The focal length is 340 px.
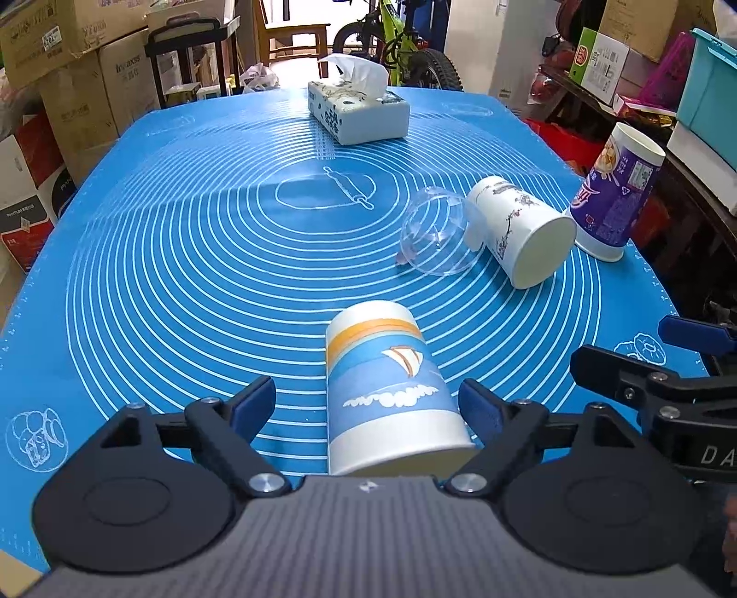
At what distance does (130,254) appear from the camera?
25.5cm

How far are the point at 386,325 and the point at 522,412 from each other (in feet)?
0.264

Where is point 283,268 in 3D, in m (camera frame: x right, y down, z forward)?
(-0.064, -0.024, 0.252)

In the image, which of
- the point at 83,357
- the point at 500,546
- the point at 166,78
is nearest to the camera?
the point at 500,546

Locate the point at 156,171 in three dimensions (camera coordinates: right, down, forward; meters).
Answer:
(-0.259, -0.159, 0.341)

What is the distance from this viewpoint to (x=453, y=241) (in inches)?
10.35

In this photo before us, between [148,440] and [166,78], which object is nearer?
[148,440]

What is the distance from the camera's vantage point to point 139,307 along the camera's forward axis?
0.729 feet

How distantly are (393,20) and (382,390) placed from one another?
4.132ft

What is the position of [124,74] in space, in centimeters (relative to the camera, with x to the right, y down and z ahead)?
(-57.8, -53.8, 52.0)

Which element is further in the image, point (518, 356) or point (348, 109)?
point (348, 109)

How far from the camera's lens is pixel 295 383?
19.7 cm

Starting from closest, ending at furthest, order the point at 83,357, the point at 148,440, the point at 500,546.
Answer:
the point at 500,546
the point at 148,440
the point at 83,357

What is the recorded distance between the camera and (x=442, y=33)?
1.463 meters

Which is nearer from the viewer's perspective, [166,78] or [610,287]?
[610,287]

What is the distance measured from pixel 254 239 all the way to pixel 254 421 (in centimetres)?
18.5

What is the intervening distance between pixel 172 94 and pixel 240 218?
27.57 inches

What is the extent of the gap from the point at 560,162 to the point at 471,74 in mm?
1248

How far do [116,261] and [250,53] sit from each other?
1885 millimetres

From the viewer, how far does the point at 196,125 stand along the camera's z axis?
420 millimetres

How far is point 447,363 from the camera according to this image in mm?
211

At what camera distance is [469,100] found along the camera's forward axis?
52.4 cm

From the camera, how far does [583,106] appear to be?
0.902 m
